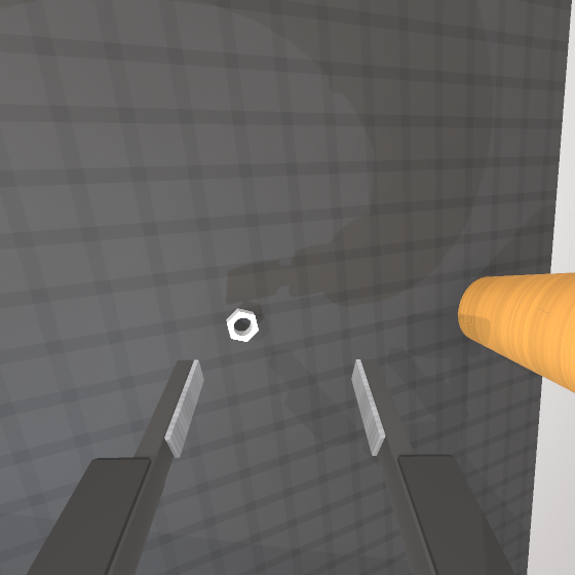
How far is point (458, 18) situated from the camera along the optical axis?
191 millimetres

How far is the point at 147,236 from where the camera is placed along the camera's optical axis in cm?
15.3

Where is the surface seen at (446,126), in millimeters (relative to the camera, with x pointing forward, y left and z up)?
(201, -129, 131)

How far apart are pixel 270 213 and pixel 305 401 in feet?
0.493

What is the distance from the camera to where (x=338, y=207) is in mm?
185

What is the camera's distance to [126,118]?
142mm

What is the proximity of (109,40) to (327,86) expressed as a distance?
0.130 meters

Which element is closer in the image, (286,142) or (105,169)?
(105,169)

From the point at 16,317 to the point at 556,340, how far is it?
326 millimetres

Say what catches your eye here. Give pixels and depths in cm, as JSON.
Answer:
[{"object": "cup", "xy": [525, 321], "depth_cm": 17.5}, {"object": "nut", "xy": [245, 333], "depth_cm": 17.3}]

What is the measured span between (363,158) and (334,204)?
4.2cm

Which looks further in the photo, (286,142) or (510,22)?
(510,22)

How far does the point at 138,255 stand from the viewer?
0.503 feet

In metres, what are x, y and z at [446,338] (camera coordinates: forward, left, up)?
(0.233, -0.150, -0.048)

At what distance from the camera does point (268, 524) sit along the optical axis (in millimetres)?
208

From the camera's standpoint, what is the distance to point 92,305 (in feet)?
0.494

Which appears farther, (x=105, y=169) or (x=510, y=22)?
(x=510, y=22)

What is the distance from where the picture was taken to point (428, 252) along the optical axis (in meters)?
0.214
